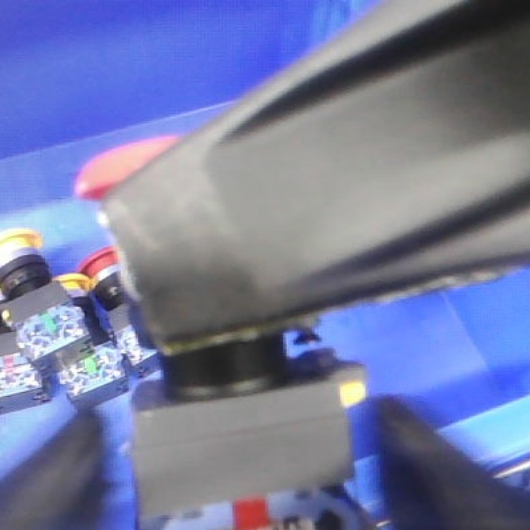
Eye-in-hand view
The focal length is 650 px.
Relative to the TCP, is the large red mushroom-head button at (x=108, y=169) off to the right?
No.
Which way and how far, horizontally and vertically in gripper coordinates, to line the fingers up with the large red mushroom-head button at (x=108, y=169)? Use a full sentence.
The alignment correction needed for the large red mushroom-head button at (x=108, y=169) in the tool frame is 20 millimeters to the left and 54 millimeters up.
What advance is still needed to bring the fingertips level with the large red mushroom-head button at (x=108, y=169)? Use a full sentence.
Only counting the approach direction, the large red mushroom-head button at (x=108, y=169) is forward of the fingertip plane by 6 millimeters.
